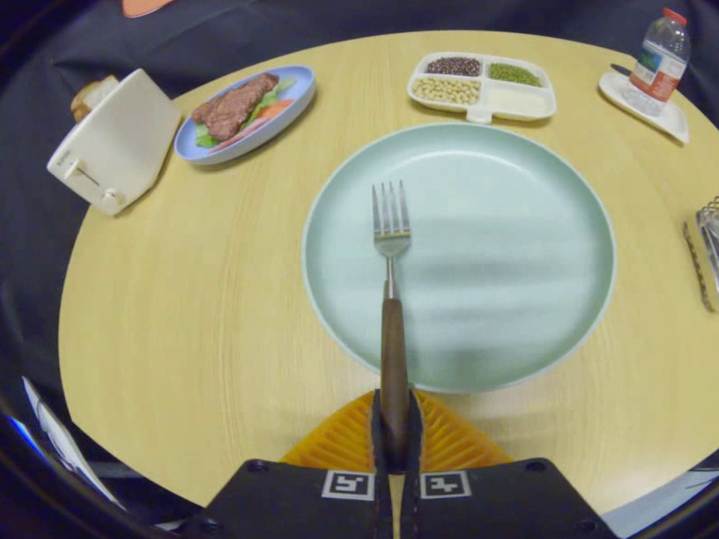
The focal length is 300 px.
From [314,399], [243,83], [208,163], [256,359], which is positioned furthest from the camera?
[243,83]

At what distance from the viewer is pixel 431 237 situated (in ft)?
0.653

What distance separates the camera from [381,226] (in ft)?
0.679

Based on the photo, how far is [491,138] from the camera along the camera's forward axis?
0.199 meters

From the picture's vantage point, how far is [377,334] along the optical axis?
0.585 feet

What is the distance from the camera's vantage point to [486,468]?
6.1 cm

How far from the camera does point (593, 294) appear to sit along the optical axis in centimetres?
14.6

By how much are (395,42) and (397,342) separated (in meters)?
0.531

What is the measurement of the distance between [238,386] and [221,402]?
2.6cm

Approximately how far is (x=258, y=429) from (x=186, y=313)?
131 millimetres

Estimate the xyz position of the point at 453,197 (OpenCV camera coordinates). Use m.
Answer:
(0.068, -0.061, 0.206)

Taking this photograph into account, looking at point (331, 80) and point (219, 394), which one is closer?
point (219, 394)

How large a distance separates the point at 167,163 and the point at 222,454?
426 millimetres

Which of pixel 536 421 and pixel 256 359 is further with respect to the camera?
pixel 256 359

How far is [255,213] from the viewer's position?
257 mm

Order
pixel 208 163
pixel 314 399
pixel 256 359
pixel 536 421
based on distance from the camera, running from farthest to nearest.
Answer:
1. pixel 208 163
2. pixel 256 359
3. pixel 314 399
4. pixel 536 421

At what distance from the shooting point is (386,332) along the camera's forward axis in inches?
6.37

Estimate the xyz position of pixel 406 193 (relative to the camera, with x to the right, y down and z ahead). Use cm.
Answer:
(3.4, -6.6, 21.6)

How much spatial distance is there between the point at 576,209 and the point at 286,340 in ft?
0.772

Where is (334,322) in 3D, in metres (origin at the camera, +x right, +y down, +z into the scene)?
(-0.016, 0.037, 0.178)

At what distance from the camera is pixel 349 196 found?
0.217 meters

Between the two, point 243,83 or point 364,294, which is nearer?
point 364,294

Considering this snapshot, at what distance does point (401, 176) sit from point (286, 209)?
10.2cm
